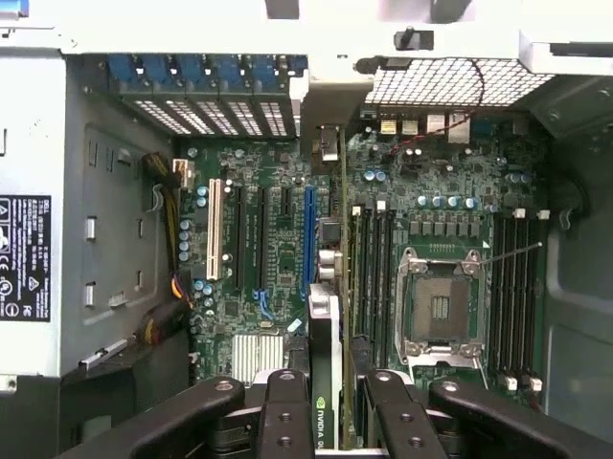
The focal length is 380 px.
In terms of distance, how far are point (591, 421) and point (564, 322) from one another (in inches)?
2.84

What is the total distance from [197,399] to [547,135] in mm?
356

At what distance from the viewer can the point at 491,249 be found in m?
0.329

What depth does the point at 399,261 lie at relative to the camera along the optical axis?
33.0 cm

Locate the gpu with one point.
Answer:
[325, 403]

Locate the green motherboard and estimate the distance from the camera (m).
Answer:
(259,288), 0.326 m

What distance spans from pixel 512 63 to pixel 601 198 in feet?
0.430

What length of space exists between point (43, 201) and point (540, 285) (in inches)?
14.62

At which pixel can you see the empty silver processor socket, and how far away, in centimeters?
(442, 306), 32.9 centimeters

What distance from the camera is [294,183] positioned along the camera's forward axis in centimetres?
33.3

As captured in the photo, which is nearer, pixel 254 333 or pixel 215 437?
pixel 215 437

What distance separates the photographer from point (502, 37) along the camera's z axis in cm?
17.9

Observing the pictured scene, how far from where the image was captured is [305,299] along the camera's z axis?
330 millimetres

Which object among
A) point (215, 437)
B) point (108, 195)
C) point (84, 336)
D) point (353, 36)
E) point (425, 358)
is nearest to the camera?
point (215, 437)

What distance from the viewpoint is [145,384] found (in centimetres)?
24.4

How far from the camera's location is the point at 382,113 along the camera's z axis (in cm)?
31.0

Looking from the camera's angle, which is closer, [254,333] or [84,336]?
[84,336]

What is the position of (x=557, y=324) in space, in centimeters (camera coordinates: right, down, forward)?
(21.2, 7.6, 31.3)

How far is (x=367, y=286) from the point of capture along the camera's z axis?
33.1 cm

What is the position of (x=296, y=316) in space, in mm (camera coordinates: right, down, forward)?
(-8, 72, 333)
